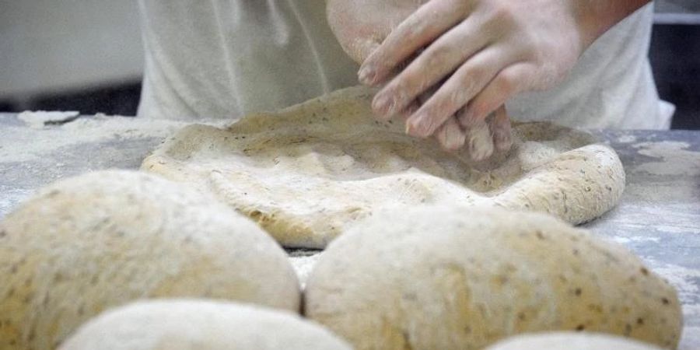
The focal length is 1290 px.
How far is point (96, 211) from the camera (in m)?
0.598
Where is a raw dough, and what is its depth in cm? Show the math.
Position in the image: (379, 169)
Edge pixels: (145, 162), (624, 177)
Size in the image = sqrt((624 - 145)^2 + (177 - 162)^2) = 479 px
True size: about 32.0 cm
Depth = focal length * true size / size in the image = 1290 * 32.0 / 479 = 86.2 cm
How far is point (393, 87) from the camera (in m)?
0.840
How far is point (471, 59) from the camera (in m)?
0.836
